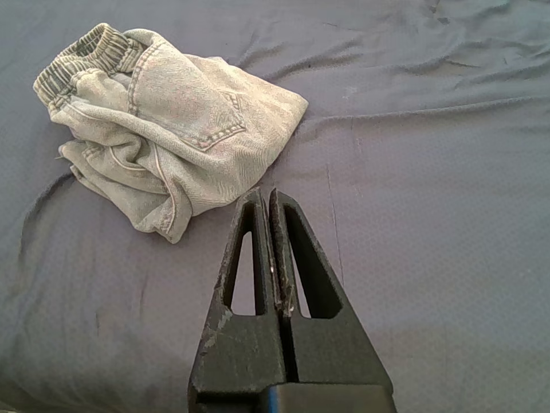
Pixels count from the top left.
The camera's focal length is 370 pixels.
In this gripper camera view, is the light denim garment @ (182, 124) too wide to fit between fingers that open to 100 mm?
Yes
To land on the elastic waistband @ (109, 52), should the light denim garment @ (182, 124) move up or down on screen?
up
